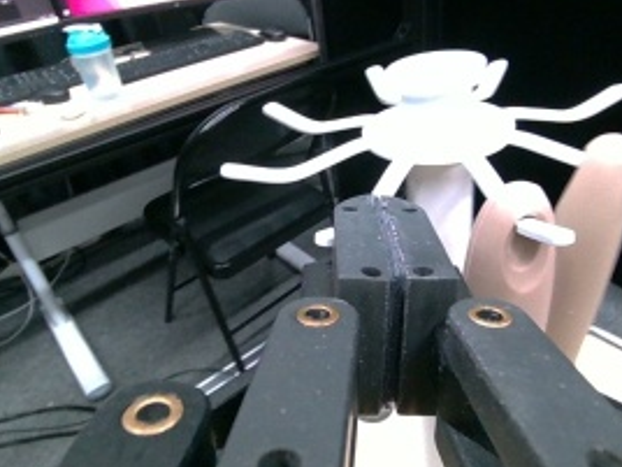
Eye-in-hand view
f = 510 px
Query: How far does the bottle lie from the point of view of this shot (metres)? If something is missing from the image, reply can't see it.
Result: 1.17 meters
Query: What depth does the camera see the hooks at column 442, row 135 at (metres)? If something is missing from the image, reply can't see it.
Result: 0.12 meters
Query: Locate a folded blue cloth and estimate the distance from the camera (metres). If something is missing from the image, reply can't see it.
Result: can't see it
